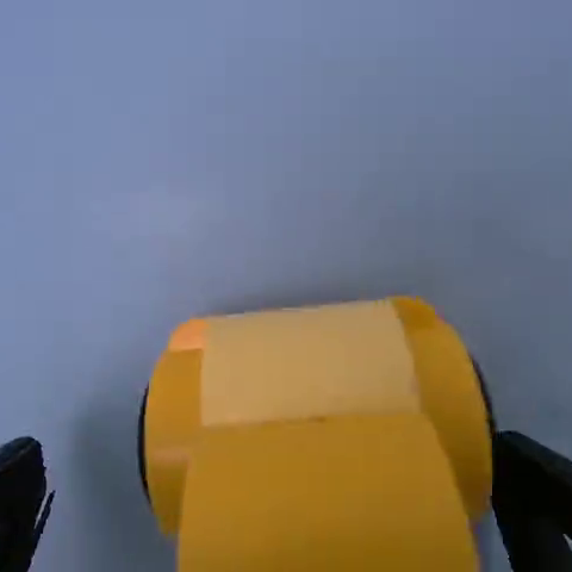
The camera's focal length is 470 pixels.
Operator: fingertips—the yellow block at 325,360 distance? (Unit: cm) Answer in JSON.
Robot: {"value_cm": 3.1}
